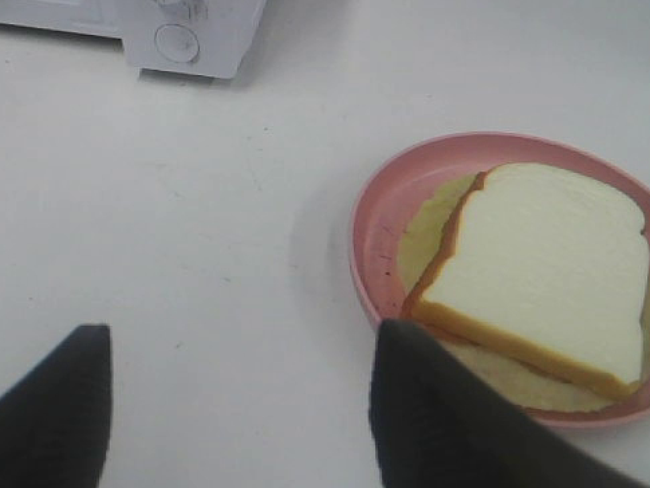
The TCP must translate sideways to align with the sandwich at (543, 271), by 170 millimetres to the right.
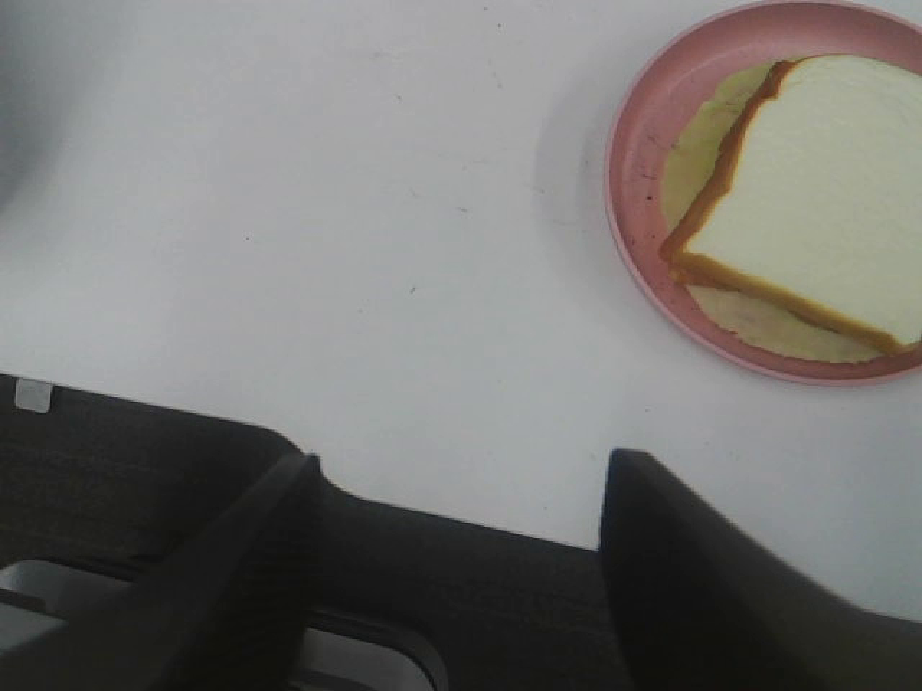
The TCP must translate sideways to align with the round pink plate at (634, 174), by 101 millimetres to the right.
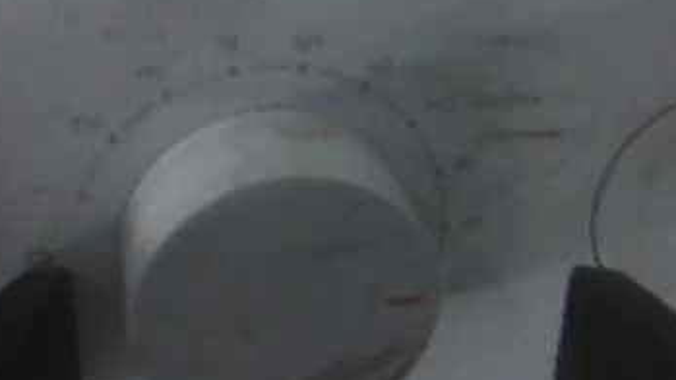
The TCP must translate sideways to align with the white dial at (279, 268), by 4 millimetres to the left.
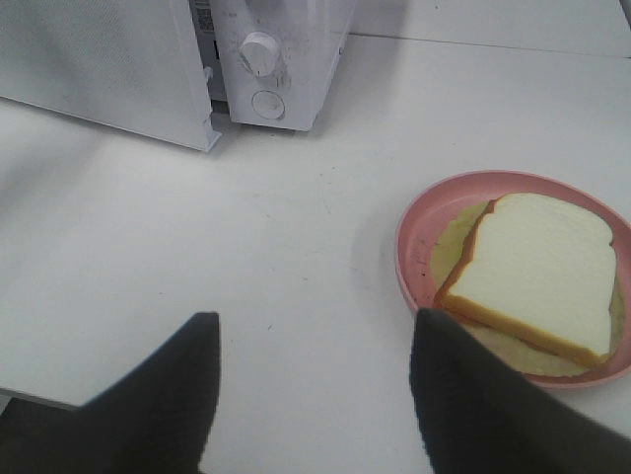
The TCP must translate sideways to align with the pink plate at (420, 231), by 102 millimetres to the right.
